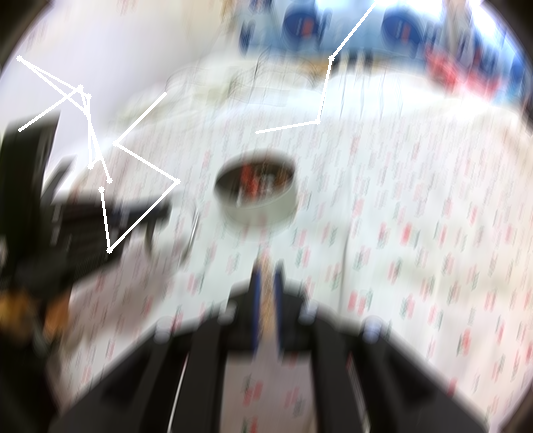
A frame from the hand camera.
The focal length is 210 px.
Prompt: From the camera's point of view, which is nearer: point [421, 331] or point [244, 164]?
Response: Point [421, 331], by the look of it.

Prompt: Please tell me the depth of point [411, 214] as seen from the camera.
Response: Roughly 7 inches.

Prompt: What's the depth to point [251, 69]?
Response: 28 inches from the camera.

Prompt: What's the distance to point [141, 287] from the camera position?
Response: Estimated at 8 inches.

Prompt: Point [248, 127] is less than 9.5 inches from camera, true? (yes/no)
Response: no

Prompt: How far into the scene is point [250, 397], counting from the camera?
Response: Maybe 4 inches.

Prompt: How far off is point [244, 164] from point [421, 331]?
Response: approx 11 inches

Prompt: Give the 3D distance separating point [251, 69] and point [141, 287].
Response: Roughly 36 inches in a straight line.

